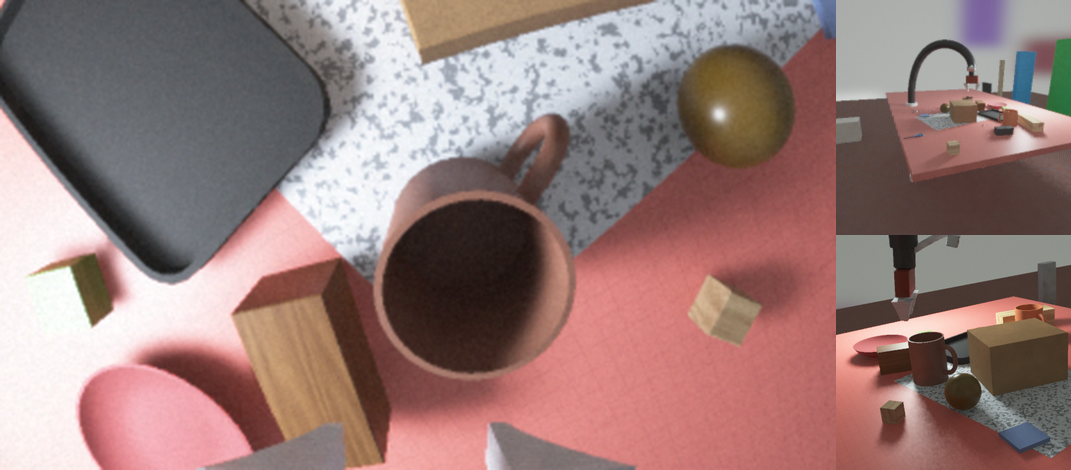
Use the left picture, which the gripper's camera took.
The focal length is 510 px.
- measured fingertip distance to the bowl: 26.9 cm
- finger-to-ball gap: 20.0 cm
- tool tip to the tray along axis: 12.3 cm
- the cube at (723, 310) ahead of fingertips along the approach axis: 10.2 cm
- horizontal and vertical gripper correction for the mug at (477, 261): right 3.5 cm, up 3.3 cm
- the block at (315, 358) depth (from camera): 24.3 cm
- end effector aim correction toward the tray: left 15.3 cm, up 13.8 cm
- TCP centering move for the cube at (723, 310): right 18.1 cm, up 0.7 cm
